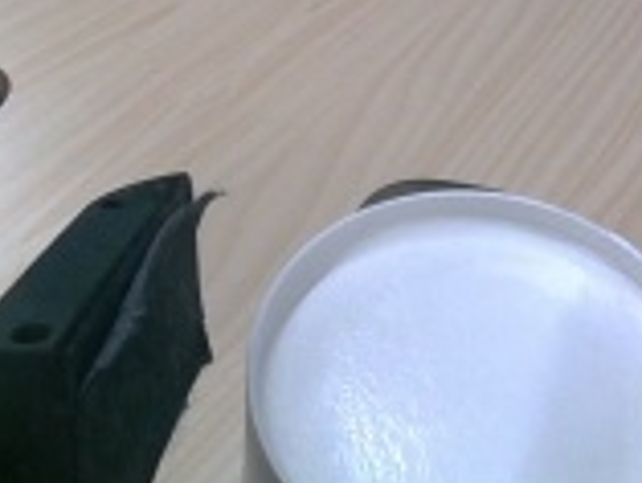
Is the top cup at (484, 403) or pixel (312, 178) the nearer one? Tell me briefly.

I'd say the top cup at (484, 403).

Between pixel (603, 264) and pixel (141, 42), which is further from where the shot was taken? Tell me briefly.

pixel (141, 42)

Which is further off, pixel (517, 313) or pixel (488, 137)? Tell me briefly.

It would be pixel (488, 137).

